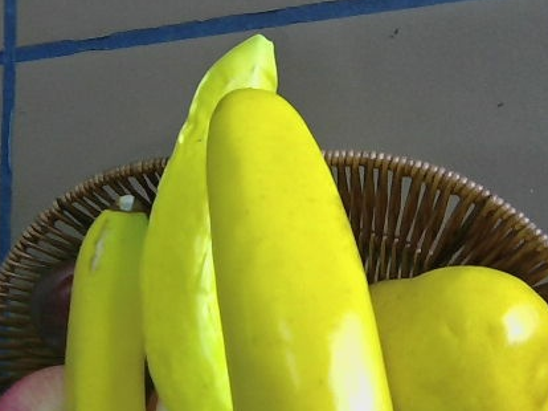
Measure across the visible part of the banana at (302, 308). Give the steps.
Physical span ≈ 3.4 cm
Opposite edges: (221, 321), (370, 299)
Span in the image = √((370 - 221)² + (321 - 299)²) = 151 px
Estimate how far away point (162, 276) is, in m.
0.204
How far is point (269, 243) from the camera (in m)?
0.136
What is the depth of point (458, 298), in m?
0.233
